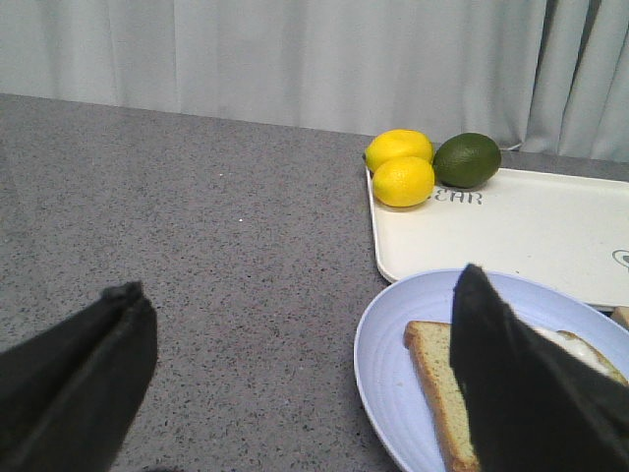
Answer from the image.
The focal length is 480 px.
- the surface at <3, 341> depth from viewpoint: 13.4 inches.
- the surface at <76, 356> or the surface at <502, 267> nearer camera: The surface at <76, 356>.
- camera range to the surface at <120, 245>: 17.6 inches.
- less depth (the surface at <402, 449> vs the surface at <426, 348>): The surface at <402, 449>.
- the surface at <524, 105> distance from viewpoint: 27.8 inches.
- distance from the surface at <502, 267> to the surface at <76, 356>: 18.0 inches.
